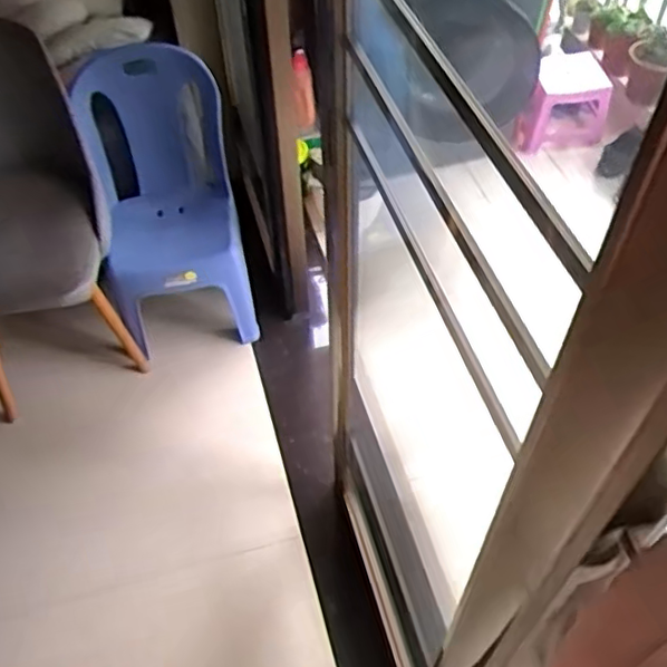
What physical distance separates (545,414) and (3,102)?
4.987 ft

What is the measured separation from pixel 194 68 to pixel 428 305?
802 millimetres

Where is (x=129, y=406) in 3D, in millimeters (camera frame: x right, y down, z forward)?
(-538, 193, 1807)

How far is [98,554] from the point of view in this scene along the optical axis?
155.6cm

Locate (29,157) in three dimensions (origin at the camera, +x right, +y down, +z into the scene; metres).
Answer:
(-0.727, -0.420, 1.636)

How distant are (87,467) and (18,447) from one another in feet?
0.591

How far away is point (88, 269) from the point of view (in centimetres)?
149.2

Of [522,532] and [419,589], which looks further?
[419,589]

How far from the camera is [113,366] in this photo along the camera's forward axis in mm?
1845

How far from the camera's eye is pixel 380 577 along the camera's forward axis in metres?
1.429

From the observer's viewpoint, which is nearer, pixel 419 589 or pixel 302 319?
pixel 419 589

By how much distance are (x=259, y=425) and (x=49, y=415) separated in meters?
0.565

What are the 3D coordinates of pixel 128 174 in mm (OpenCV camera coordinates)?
(-529, -410, 1766)

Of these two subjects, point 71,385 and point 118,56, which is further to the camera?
point 71,385

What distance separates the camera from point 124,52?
5.184 feet

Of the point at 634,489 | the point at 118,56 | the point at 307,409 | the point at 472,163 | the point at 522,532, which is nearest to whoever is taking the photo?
the point at 634,489

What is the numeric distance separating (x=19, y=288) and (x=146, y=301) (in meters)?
0.386

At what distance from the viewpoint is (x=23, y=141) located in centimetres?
160.4

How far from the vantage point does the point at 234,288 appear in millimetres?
1755

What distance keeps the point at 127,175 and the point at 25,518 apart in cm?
87.4

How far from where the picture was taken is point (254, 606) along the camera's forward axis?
152.4 cm

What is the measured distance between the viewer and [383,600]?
56.72 inches

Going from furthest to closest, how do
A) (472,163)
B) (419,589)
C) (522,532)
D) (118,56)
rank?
(472,163) → (118,56) → (419,589) → (522,532)
